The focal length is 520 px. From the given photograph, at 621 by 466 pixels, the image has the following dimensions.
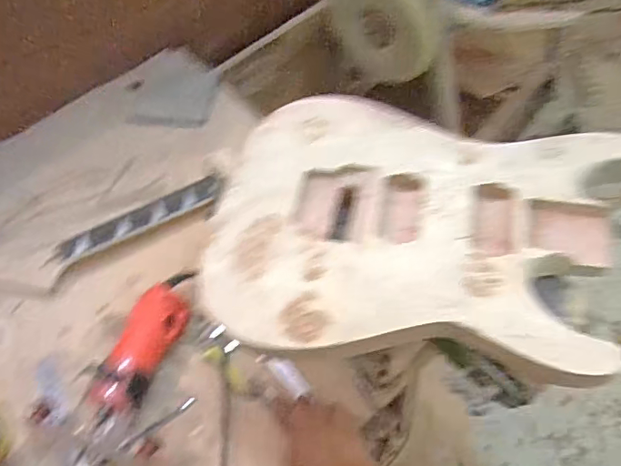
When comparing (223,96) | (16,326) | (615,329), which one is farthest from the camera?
(615,329)

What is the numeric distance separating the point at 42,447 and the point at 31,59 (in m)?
0.707

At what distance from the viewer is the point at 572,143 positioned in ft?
1.703

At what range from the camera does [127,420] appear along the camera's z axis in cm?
69.8

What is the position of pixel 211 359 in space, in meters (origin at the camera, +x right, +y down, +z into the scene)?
(-0.141, 0.181, 0.751)

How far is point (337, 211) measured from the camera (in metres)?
0.503

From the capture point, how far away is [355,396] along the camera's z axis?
0.708 m

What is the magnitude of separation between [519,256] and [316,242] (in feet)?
0.593

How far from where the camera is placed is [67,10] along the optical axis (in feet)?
3.334

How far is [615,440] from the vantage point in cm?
127.0

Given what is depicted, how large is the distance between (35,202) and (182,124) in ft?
0.978

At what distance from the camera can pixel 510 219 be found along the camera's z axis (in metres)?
0.474

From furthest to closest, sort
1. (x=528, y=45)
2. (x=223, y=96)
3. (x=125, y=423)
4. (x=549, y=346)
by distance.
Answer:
(x=528, y=45) → (x=223, y=96) → (x=125, y=423) → (x=549, y=346)

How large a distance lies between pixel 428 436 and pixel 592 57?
1512 millimetres

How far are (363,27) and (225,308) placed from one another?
35.56 inches

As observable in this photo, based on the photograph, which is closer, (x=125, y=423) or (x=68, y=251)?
(x=125, y=423)

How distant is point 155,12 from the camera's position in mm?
1131

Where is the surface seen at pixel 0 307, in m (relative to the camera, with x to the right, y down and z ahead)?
(-0.488, 0.116, 0.842)

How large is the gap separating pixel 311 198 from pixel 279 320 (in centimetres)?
12.9

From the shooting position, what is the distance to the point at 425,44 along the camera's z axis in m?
1.111

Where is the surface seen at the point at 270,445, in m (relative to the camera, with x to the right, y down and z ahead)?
(-0.053, 0.285, 0.705)

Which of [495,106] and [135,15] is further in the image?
[495,106]
